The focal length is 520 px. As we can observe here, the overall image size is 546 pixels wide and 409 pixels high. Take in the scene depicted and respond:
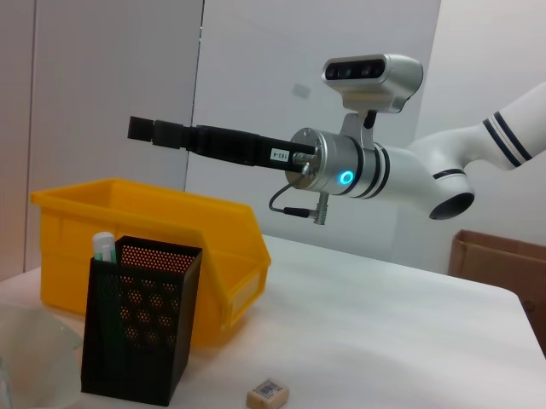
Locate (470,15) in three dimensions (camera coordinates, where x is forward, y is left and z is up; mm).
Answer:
(2587, -1001, 944)

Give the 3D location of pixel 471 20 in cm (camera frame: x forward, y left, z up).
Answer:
(258.9, -100.7, 92.0)

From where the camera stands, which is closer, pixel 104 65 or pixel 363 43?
pixel 104 65

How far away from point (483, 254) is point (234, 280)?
2.38 metres

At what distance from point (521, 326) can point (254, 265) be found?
14.42 inches

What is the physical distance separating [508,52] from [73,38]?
2460mm

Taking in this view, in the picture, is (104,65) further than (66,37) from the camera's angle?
Yes

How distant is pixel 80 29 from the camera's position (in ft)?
2.10

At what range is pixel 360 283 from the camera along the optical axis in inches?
29.85

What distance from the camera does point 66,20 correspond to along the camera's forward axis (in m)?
0.61

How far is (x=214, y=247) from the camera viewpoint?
0.61 meters

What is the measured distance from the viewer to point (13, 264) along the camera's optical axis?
23.81 inches

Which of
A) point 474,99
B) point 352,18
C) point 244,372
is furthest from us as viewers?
point 474,99

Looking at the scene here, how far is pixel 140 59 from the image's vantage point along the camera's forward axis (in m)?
0.77

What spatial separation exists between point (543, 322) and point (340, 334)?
2.41 m

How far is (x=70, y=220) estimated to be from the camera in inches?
19.94

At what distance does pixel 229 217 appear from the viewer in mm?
595

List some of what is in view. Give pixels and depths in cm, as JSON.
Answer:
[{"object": "yellow bin", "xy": [162, 227], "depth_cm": 47.3}, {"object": "eraser", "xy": [266, 394], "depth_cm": 42.1}, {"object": "pen holder", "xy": [141, 319], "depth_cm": 39.4}]
